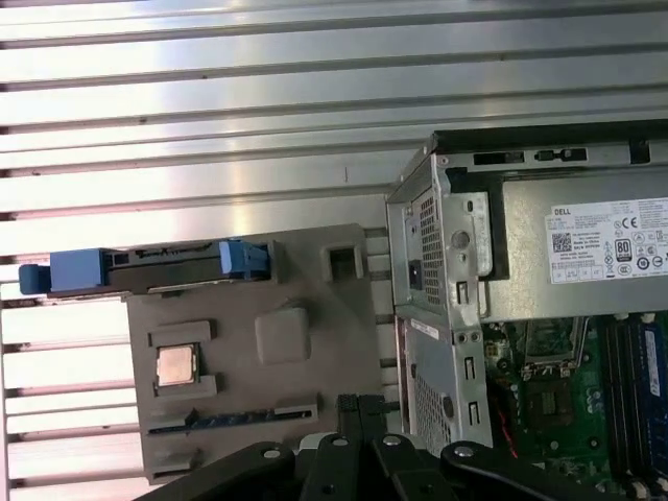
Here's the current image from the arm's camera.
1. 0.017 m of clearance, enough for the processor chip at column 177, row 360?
No
